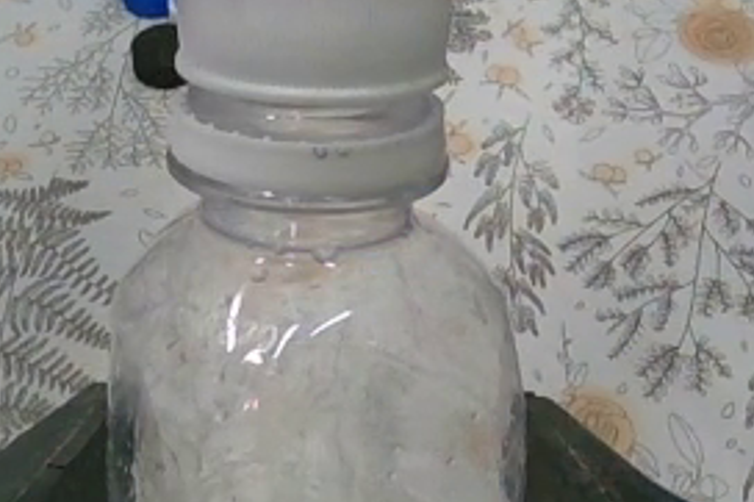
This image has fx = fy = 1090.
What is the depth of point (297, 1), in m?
0.106
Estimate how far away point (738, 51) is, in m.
0.488
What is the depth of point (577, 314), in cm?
40.1
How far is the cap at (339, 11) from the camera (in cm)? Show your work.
Actual span ~ 2.8 cm
Endpoints: (178, 11), (450, 11)
Span in the image = 450 - 178 = 272 px
Distance = focal length * actual span / span in the image = 1090 * 2.8 / 272 = 11.2 cm
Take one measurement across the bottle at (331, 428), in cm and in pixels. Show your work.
Actual span ~ 4.9 cm
Endpoints: (111, 426), (518, 431)
Span in the image = sqrt((518 - 111)**2 + (431 - 426)**2) = 407 px
